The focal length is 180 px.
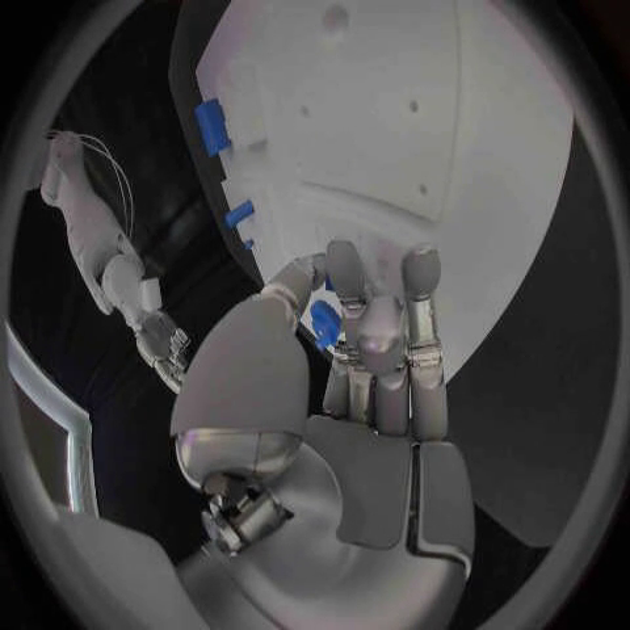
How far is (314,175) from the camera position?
0.112m

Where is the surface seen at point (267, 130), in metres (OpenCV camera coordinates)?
(-0.047, -0.135, 0.126)

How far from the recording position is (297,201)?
15.1cm

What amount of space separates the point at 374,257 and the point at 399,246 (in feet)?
0.072

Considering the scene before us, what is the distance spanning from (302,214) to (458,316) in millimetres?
142

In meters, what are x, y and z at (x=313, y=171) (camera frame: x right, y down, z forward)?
(-0.004, -0.082, 0.111)

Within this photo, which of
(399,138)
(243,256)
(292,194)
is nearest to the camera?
(399,138)

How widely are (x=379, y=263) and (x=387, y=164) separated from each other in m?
0.052

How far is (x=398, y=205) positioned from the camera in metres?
0.081

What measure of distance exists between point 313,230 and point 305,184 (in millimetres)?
33

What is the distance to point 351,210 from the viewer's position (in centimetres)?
11.5

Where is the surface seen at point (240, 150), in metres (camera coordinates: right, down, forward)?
(-0.098, -0.168, 0.177)

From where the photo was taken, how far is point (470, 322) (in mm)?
86

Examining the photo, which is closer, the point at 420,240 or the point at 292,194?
the point at 420,240

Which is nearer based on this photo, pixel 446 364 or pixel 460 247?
pixel 460 247

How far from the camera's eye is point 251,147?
0.158 metres

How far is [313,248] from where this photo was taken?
0.550 ft

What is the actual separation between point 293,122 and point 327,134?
4.1cm

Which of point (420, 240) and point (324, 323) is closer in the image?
point (420, 240)

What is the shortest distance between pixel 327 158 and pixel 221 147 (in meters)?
0.179

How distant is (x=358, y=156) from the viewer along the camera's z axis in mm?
82

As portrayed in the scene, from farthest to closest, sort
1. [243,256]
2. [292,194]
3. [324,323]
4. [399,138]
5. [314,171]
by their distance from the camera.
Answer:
[243,256]
[324,323]
[292,194]
[314,171]
[399,138]

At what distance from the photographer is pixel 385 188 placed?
82 millimetres
